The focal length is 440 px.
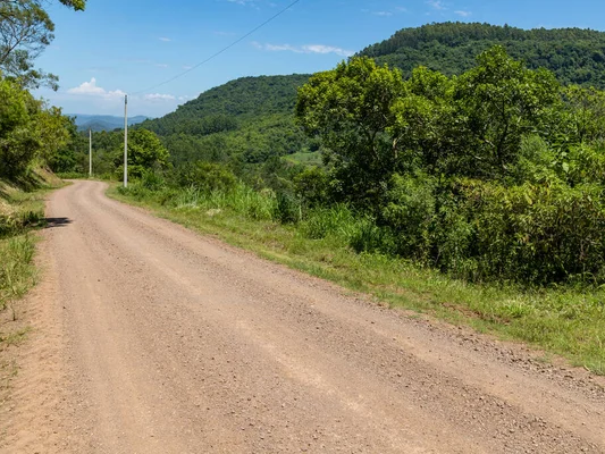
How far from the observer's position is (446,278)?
8355mm

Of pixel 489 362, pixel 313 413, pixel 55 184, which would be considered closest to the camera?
pixel 313 413

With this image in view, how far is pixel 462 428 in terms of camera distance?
3.34 meters

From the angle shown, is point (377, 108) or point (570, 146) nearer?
point (570, 146)

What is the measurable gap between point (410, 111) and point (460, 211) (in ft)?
12.4

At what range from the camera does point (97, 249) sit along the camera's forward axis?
408 inches

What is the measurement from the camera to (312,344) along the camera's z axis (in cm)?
494

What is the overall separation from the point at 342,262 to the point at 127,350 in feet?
17.0

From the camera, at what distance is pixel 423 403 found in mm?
3696

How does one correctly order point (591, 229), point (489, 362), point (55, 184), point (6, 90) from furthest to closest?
1. point (55, 184)
2. point (6, 90)
3. point (591, 229)
4. point (489, 362)

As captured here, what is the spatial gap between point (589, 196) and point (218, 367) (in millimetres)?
6948

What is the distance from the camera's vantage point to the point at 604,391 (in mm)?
3896

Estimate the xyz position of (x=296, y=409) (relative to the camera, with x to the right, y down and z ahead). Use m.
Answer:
(-0.05, 1.51, 3.61)

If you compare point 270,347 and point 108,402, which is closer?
point 108,402

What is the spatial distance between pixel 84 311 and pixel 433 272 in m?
6.33

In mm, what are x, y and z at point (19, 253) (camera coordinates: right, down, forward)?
(-5768, 545, 9053)

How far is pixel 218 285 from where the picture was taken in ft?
24.2

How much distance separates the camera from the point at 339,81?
14333 millimetres

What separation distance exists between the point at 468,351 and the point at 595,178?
5.67 metres

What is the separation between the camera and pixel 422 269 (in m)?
9.18

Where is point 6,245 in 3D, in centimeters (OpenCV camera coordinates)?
(-676, 43, 1013)

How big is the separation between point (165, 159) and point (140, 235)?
62687 millimetres

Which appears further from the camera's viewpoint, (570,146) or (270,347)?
(570,146)
